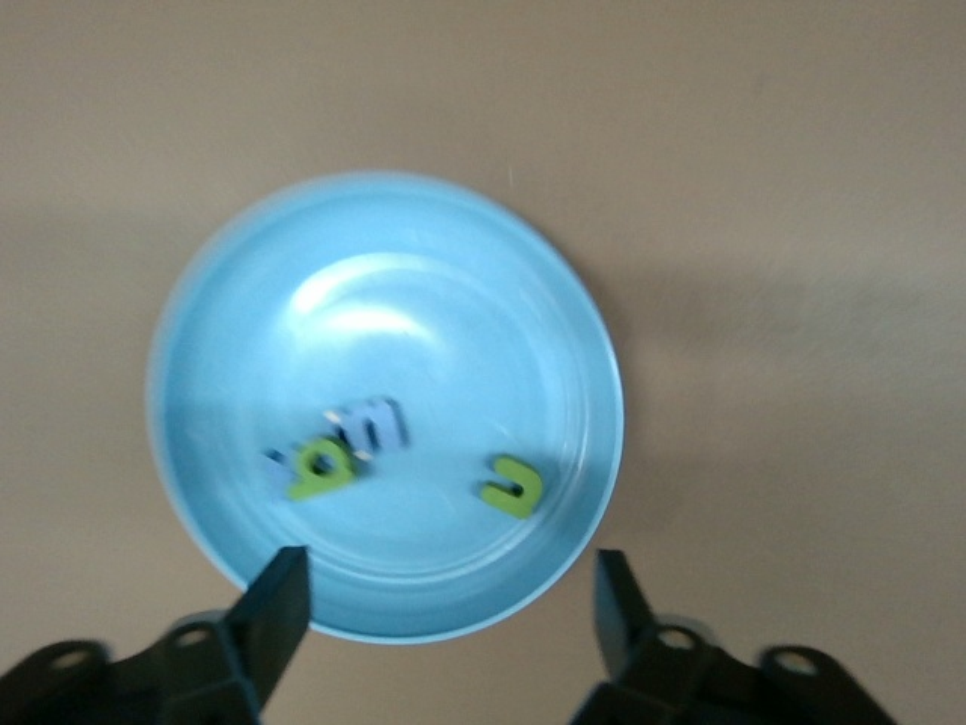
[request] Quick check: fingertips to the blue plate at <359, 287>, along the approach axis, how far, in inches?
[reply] 3.9 inches
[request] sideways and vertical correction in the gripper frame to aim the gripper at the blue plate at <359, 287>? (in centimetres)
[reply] 4.6 centimetres to the left, then 8.9 centimetres up
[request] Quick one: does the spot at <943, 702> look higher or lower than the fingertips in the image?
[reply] lower
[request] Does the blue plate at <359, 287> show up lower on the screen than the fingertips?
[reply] no
